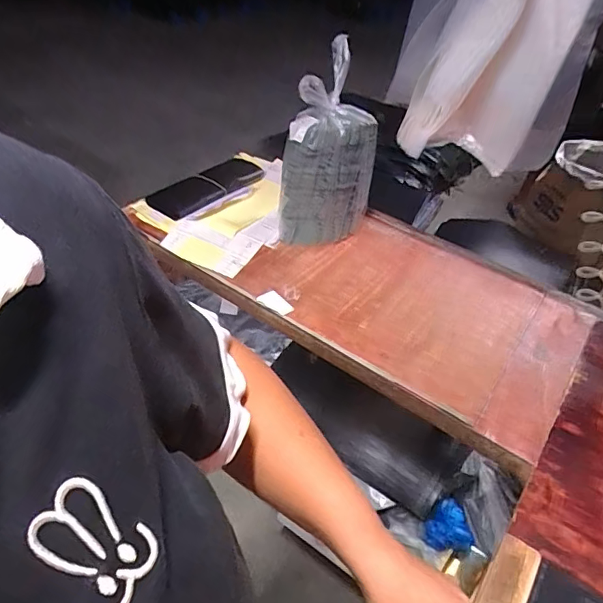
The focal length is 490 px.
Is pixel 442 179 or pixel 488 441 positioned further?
pixel 442 179

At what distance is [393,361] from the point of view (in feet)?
3.049

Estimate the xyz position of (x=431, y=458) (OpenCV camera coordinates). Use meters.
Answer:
(0.326, 0.395, 1.239)

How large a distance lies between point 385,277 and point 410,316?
0.136m

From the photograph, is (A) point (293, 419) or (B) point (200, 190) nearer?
(A) point (293, 419)

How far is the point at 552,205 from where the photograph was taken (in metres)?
2.065

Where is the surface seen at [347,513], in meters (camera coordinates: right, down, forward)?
(0.033, 0.150, 0.350)

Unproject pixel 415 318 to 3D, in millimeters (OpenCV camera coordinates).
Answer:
(235, 36, 1014)

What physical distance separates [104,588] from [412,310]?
36.68 inches

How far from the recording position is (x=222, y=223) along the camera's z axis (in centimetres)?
118.8

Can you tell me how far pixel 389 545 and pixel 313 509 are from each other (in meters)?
0.058

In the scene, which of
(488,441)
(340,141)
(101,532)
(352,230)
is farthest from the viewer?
(352,230)

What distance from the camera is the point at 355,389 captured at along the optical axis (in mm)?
1183

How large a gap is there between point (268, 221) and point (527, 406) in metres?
0.697

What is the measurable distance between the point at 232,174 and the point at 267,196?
0.412 feet

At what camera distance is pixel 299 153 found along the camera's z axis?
107.8cm

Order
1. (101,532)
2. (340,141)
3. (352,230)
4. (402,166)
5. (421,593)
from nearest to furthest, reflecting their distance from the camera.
(101,532), (421,593), (340,141), (352,230), (402,166)

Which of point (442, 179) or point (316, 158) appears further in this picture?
point (442, 179)

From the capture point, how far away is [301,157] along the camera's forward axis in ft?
3.540

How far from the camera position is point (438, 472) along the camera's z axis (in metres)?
1.224

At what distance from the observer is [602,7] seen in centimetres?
74.6

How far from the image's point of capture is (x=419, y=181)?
2830mm

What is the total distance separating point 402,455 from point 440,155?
1714mm
